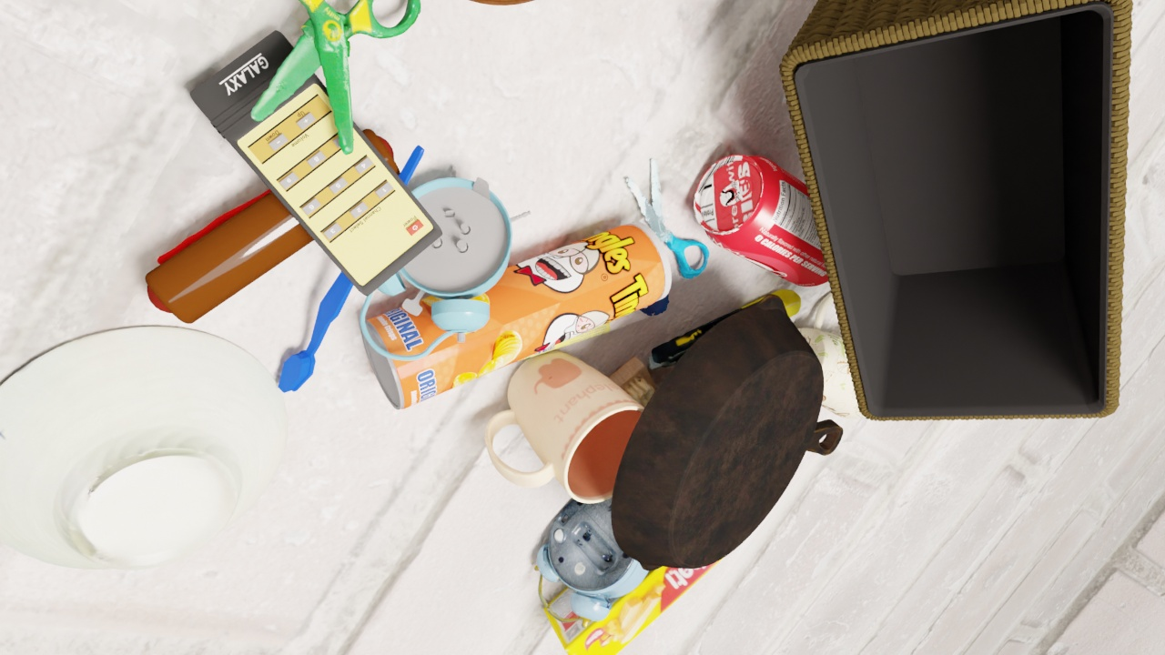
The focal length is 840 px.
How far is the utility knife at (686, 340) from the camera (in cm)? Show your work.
Edge pixels: (648, 357), (799, 298)
Real size across the line of sight ≈ 14.4 cm
Size in the image = √((799 − 648)² + (357 − 298)²) = 162 px
Distance from the camera = focal length × real size ÷ size in the image = 840 × 14.4 ÷ 162 = 74.7 cm
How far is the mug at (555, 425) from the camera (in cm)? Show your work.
Edge pixels: (491, 418), (620, 464)
Real size across the line of sight ≈ 10.3 cm
Size in the image = √((620 − 491)² + (464 − 418)²) = 137 px
Distance from the camera = focal length × real size ÷ size in the image = 840 × 10.3 ÷ 137 = 63.2 cm
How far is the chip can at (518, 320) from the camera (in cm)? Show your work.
Edge pixels: (367, 357), (672, 267)
Real size across the line of sight ≈ 21.9 cm
Size in the image = √((672 − 367)² + (357 − 267)²) = 318 px
Distance from the camera = focal length × real size ÷ size in the image = 840 × 21.9 ÷ 318 = 57.8 cm
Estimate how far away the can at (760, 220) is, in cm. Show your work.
Edge pixels: (692, 200), (826, 268)
Real size across the line of sight ≈ 12.1 cm
Size in the image = √((826 − 692)² + (268 − 200)²) = 150 px
Distance from the camera = focal length × real size ÷ size in the image = 840 × 12.1 ÷ 150 = 67.8 cm
